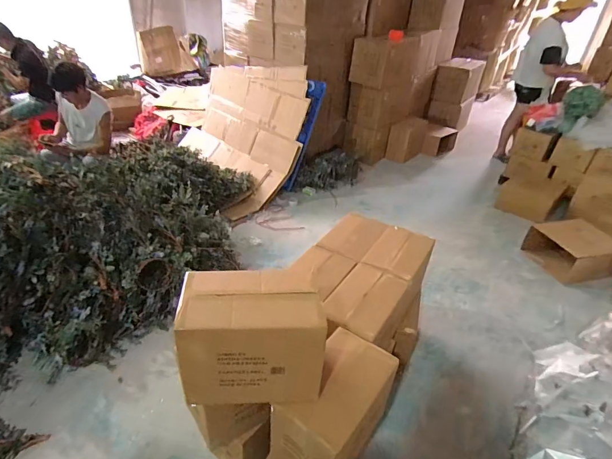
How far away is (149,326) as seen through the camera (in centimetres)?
190.8

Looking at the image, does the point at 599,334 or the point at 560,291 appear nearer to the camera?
the point at 599,334

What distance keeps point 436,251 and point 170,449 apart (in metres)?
2.170

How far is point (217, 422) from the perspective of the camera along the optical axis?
1.105 m

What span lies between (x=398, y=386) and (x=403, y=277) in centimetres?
66.4

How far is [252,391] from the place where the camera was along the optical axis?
1.010 meters

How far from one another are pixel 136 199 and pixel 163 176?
1.932 ft

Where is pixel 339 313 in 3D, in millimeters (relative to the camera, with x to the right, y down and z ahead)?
(117, 310, 1370)

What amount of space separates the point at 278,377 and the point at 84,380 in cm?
117.8

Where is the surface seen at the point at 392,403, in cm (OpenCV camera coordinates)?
(40.4, 83.4, 180.3)

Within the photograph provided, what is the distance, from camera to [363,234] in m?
1.791

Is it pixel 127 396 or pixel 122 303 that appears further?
pixel 122 303

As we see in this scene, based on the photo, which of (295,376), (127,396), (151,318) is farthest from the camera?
(151,318)

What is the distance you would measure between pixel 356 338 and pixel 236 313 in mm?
544

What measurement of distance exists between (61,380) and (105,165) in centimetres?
111.7

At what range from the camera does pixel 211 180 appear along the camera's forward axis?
2.792 m

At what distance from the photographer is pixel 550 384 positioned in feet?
5.409

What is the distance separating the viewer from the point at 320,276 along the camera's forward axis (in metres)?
1.533

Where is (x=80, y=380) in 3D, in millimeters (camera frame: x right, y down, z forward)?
(-1053, 708, 1606)

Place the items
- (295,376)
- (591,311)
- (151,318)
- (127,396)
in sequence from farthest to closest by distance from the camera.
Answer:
1. (591,311)
2. (151,318)
3. (127,396)
4. (295,376)

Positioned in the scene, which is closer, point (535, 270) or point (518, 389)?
point (518, 389)

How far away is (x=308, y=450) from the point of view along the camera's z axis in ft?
3.411

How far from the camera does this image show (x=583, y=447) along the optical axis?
4.573 ft
